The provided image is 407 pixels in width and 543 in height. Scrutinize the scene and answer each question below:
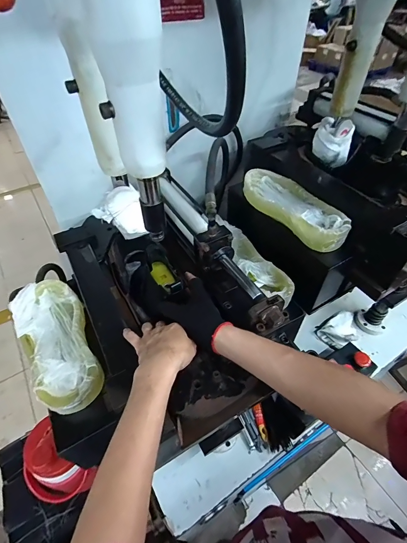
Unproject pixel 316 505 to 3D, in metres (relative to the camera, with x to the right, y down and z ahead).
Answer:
(0.475, 0.987, 1.233)

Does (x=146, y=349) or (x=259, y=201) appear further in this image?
(x=259, y=201)

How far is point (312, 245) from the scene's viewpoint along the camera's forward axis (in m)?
0.609

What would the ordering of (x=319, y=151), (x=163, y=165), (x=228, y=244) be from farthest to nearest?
(x=319, y=151) > (x=228, y=244) > (x=163, y=165)

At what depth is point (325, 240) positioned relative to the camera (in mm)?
584

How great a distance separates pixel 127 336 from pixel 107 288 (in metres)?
0.157

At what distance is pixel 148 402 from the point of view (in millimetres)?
345

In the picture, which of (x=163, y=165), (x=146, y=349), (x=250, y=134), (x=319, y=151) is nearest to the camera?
(x=163, y=165)

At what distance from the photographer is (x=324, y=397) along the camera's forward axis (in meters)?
0.355

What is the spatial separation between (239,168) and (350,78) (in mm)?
360

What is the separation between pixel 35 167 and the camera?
26.73 inches

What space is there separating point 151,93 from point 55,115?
1.484 ft

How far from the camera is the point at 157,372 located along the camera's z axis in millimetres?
371

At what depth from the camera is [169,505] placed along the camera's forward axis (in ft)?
1.916

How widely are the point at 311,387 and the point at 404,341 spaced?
0.654 meters

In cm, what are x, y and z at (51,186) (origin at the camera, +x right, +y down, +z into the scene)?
(-37.3, -20.8, 72.0)

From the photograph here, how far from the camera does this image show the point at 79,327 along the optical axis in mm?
568

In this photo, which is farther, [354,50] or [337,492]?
[337,492]

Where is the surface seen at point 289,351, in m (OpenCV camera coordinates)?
(0.116, 0.107, 0.394)

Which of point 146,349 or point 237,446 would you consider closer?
point 146,349

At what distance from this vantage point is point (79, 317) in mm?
581

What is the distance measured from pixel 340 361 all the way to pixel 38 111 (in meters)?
0.888

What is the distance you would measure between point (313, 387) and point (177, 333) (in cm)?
20.2
